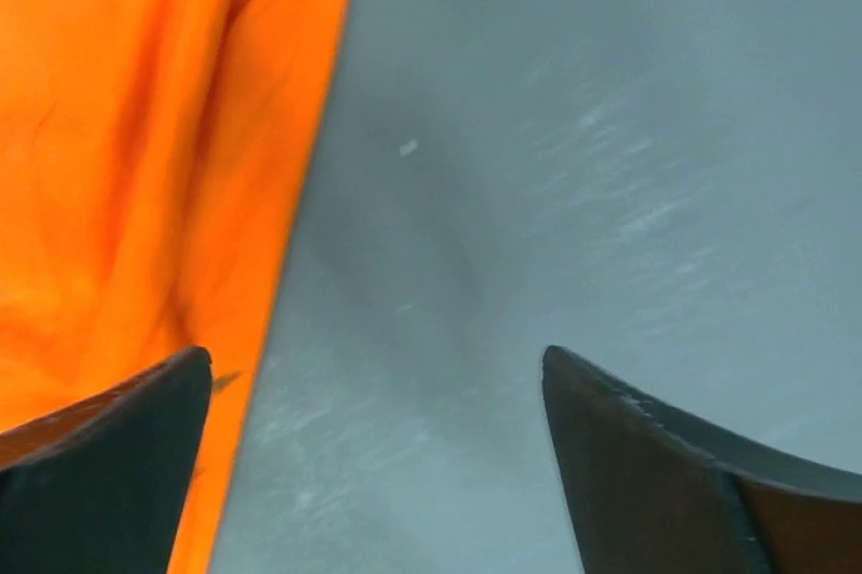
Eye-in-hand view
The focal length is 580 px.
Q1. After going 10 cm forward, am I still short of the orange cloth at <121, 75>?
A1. No.

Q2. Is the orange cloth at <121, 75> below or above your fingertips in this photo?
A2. Above.

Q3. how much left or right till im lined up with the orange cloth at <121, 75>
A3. Left: 7.4 cm.

